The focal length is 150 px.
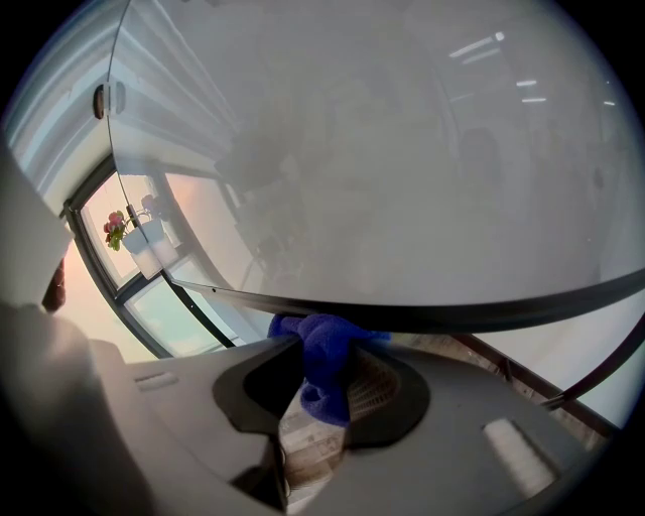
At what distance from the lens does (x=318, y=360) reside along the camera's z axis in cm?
8.6

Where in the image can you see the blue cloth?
[320,338]

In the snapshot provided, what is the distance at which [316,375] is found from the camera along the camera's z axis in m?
0.088

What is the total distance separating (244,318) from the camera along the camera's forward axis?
0.801 m

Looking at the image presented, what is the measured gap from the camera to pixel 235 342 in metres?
1.070

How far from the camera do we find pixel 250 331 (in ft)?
2.731

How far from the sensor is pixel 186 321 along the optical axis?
0.937 m

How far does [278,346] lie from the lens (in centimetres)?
7.9

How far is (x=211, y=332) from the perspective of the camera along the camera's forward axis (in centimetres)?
55.1
